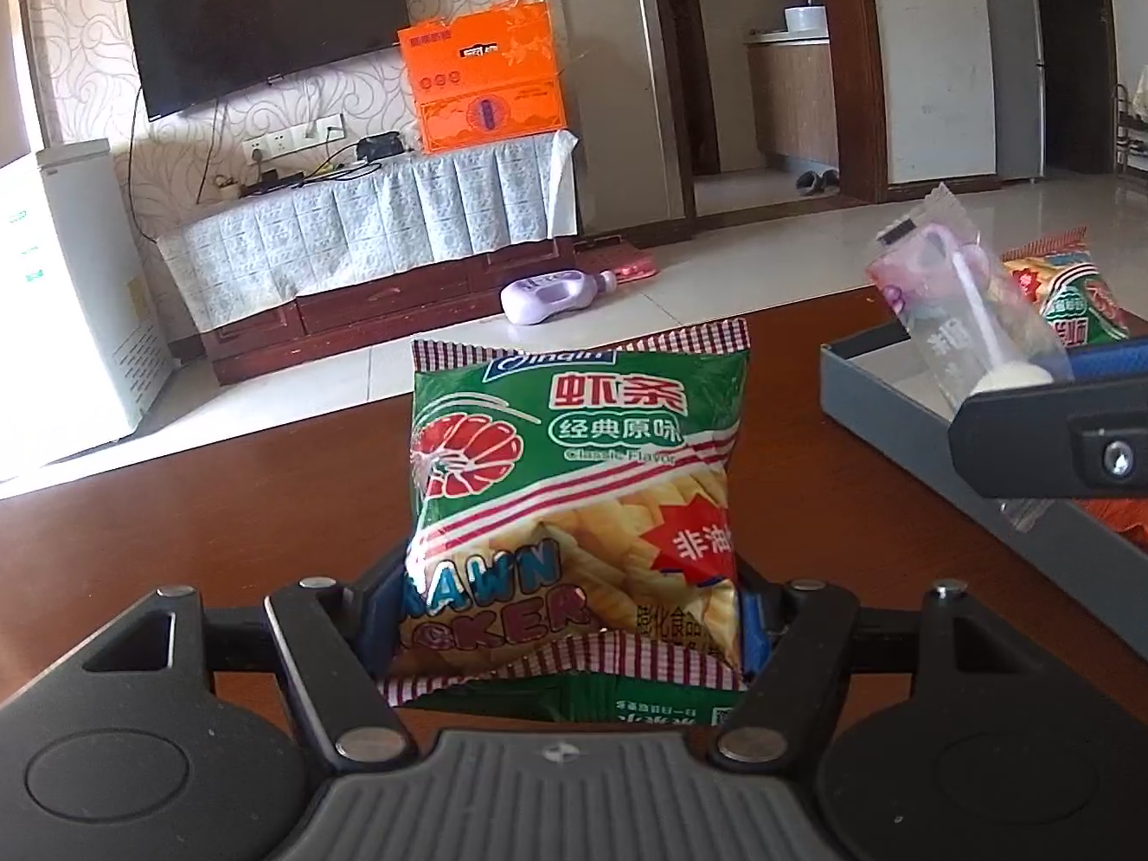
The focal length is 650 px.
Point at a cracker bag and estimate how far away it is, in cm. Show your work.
Position in the image: (567, 480)
Edge pixels: (412, 497), (727, 497)
Size in the image = 727 - 412 = 315 px
True size ≈ 6.5 cm
Distance from the camera = focal length * true size / size in the image = 650 * 6.5 / 315 = 13.4 cm
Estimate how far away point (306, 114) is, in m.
2.098
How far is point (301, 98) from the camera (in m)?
2.067
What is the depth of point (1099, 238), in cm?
203.7
